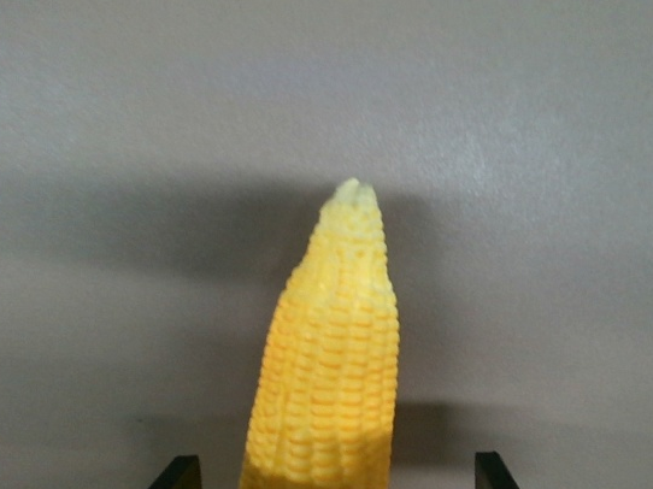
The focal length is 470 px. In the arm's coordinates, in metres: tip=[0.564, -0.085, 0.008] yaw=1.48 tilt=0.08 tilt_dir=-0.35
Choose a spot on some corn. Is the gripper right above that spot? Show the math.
Corn: pixel (317, 451)
Spot straight below the gripper: (339, 459)
Error right in the picture ~ -0.003 m
Error up in the picture ~ 0.022 m
Picture right, in the arm's axes = (cos(yaw), sin(yaw)) = (cos(1.48), sin(1.48)) = (0.091, 0.996)
Picture up, in the arm's axes = (-sin(yaw), cos(yaw)) = (-0.996, 0.091)
Move = error right * picture right + error up * picture up = -0.003 * (0.091, 0.996) + 0.022 * (-0.996, 0.091) = (-0.022, -0.001) m
Goal = tip + move = (0.564, -0.085) + (-0.022, -0.001) = (0.542, -0.086) m
Length of the move = sqrt((-0.022)**2 + (-0.001)**2) = 0.022 m
Lined up (within 0.02 m)? 0.022 >= 0.02, so no
